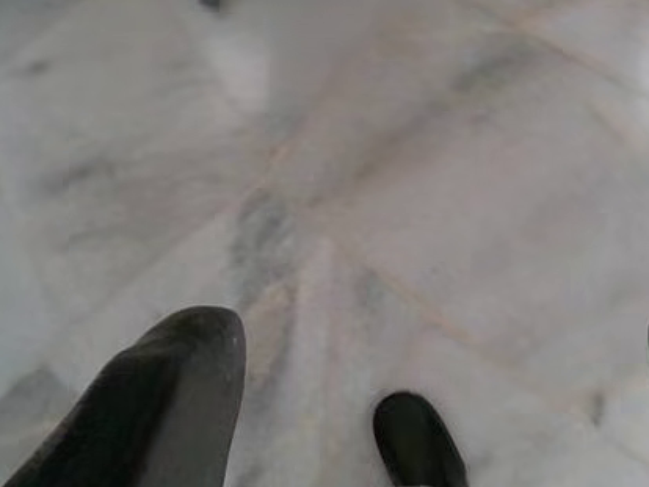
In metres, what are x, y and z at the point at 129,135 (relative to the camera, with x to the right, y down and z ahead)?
(-0.245, -0.134, 0.820)

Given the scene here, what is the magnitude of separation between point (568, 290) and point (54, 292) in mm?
596

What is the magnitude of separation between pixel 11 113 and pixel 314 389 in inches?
22.55

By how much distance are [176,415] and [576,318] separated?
0.59 m

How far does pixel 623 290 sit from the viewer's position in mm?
593

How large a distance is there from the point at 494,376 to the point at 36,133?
0.67 meters

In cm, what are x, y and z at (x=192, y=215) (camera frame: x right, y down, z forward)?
(-15.4, -3.1, 74.7)

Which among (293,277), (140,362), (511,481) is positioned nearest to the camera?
(140,362)

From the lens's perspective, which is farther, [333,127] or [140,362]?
[333,127]

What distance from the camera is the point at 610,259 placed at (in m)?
0.60

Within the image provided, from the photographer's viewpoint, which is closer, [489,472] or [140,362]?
[140,362]

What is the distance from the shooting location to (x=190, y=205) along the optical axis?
0.75m

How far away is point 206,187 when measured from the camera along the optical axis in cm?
75.2

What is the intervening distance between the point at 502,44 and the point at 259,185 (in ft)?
1.02

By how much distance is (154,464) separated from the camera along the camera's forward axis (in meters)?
0.06

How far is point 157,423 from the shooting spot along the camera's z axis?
0.07m

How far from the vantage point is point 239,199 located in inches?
28.81

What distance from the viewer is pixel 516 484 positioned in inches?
22.89

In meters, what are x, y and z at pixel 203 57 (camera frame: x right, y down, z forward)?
(-0.152, -0.233, 0.819)

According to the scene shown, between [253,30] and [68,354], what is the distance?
0.45 meters

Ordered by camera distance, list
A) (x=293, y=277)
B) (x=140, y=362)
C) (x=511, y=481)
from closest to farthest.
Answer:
1. (x=140, y=362)
2. (x=511, y=481)
3. (x=293, y=277)

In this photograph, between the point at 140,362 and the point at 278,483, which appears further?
the point at 278,483

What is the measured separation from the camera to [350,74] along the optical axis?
0.73 metres
